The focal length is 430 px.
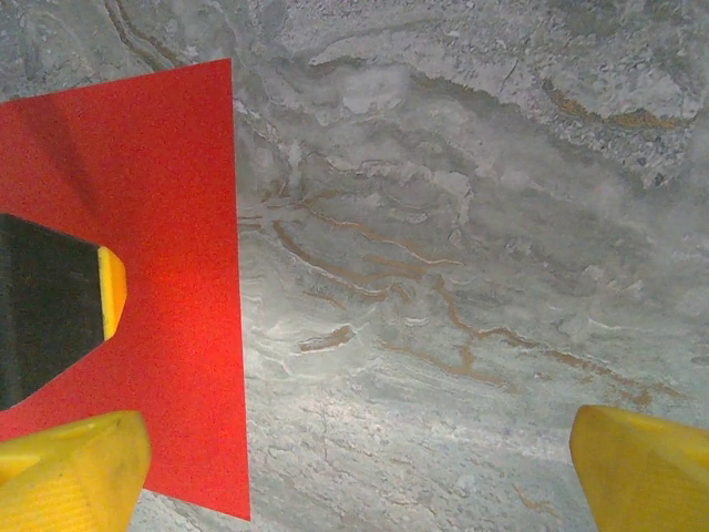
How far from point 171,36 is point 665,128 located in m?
0.184

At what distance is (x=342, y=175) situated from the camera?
0.157 metres

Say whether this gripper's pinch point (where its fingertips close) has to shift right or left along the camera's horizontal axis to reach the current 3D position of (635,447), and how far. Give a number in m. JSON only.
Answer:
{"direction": "right", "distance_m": 0.047}

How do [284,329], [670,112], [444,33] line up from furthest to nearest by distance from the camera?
[284,329] > [444,33] > [670,112]

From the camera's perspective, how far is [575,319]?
0.132 m

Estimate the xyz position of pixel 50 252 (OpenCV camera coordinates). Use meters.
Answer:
(-0.099, -0.005, 0.138)

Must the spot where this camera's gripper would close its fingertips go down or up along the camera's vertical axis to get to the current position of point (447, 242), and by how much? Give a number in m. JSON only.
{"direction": "up", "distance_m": 0.044}

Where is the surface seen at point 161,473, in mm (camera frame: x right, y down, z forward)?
(-95, 101, 210)

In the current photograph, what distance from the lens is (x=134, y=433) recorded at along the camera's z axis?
0.293 feet

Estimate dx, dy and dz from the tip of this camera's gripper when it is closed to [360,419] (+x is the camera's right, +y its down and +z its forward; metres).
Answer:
(0.001, 0.023, 0.071)

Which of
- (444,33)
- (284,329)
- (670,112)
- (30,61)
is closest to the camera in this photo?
(670,112)

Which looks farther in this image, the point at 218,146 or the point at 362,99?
the point at 218,146

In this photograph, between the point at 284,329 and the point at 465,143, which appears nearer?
the point at 465,143

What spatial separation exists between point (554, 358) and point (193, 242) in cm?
14.8

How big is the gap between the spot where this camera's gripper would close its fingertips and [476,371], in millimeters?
66

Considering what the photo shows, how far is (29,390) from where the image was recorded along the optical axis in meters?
0.134

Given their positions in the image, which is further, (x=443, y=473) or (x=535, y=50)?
(x=443, y=473)

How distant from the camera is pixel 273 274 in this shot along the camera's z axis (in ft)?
0.566

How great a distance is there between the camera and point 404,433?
158 millimetres

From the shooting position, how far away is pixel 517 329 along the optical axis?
0.139 meters

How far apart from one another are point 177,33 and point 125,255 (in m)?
0.101

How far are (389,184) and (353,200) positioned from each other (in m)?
0.014

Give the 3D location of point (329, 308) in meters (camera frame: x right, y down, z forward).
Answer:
(-0.010, 0.016, 0.164)

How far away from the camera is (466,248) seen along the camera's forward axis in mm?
143

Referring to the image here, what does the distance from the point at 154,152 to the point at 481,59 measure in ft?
0.460

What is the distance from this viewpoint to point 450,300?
14.7cm

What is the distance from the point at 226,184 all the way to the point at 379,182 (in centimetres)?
6.6
